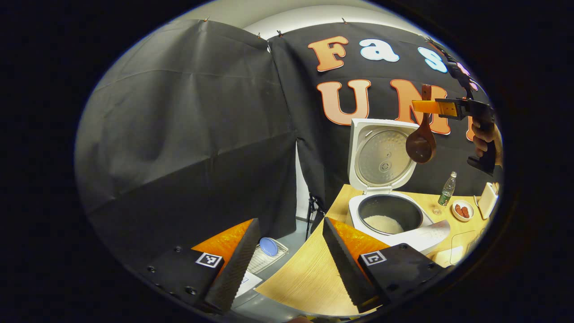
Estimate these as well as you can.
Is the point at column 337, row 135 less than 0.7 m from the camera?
No
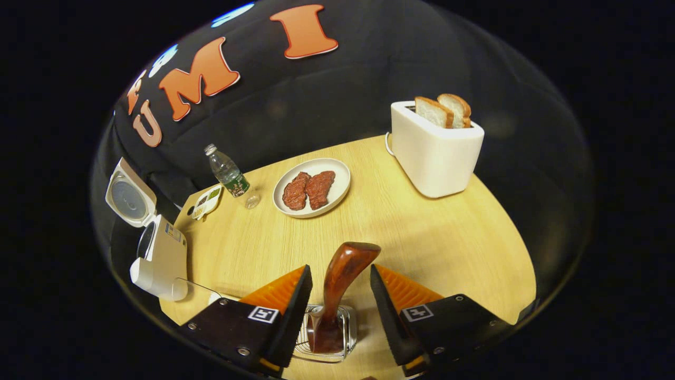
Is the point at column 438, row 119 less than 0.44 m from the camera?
Yes
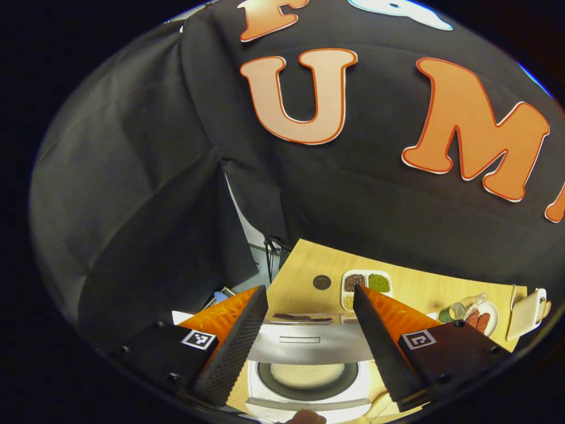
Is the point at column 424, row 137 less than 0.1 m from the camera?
No
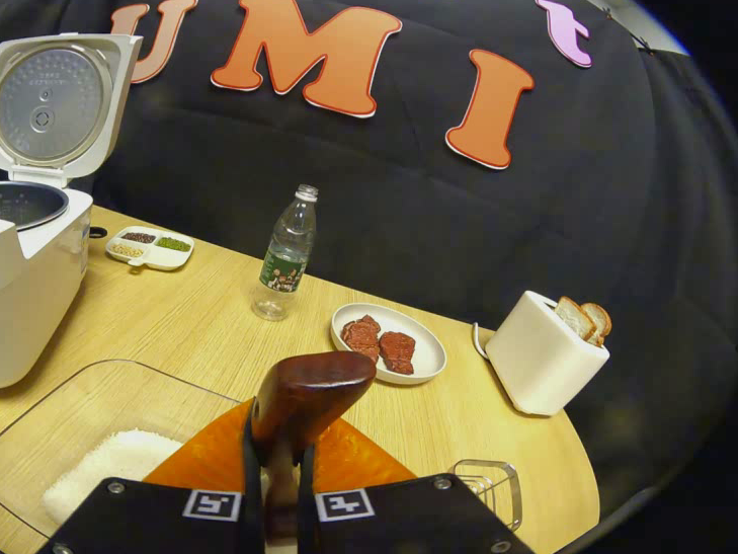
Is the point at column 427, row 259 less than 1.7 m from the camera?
Yes
